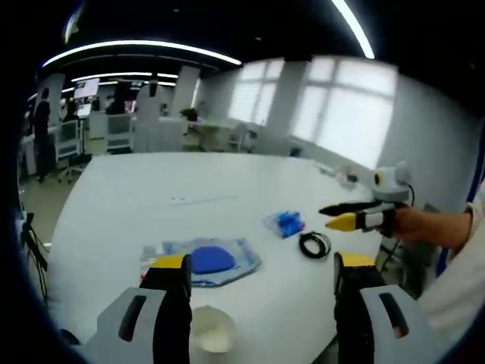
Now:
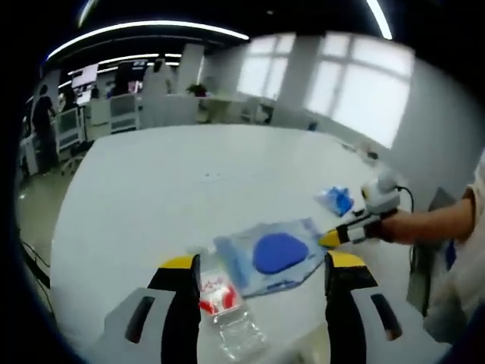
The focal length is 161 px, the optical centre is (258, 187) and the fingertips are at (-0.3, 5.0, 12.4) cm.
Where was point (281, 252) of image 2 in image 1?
[210, 260]
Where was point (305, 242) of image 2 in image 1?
[235, 256]
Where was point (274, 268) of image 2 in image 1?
[200, 270]
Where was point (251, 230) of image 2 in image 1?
[192, 241]
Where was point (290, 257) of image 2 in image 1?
[217, 265]
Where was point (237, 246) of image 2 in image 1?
[177, 250]
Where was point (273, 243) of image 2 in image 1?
[205, 253]
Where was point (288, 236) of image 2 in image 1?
[219, 250]
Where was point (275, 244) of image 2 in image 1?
[206, 254]
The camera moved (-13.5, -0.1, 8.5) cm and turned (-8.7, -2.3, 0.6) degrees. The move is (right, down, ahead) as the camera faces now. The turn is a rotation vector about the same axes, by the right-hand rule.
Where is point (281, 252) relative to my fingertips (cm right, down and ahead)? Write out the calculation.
Same point in image 1: (210, 260)
Lens distortion: too large to triangulate
Depth ≈ 27.0 cm
Right of the camera ≈ 4.0 cm
Down from the camera ≈ 11.6 cm
Offset = (right, down, depth) − fingertips = (4.0, 11.6, 27.0) − (-0.3, 5.0, 12.4) = (4.3, 6.6, 14.6) cm
Between the fingers? no
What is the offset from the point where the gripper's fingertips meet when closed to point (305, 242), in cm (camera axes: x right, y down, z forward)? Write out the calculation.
Same point in image 1: (235, 256)
Lens distortion: too large to triangulate
Depth ≈ 30.3 cm
Right of the camera ≈ 9.5 cm
Down from the camera ≈ 11.1 cm
Offset = (right, down, depth) − fingertips = (9.5, 11.1, 30.3) − (-0.3, 5.0, 12.4) = (9.8, 6.1, 17.9) cm
Between the fingers? no
